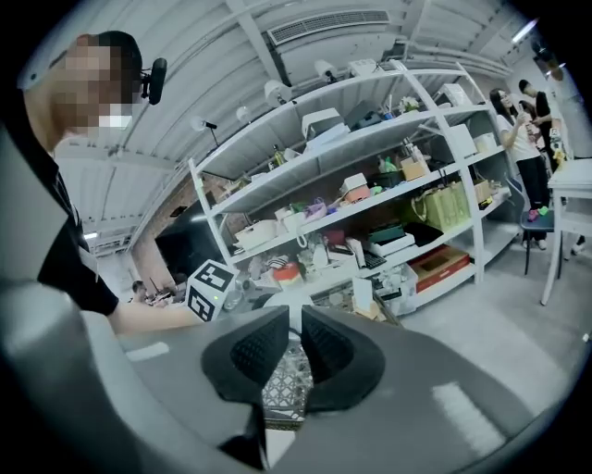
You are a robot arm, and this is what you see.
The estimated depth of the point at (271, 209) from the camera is 153cm.
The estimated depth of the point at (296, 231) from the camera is 88cm.
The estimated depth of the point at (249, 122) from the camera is 147cm.
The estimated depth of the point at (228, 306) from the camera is 19cm.
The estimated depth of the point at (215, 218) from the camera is 104cm.
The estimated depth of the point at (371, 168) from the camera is 124cm.
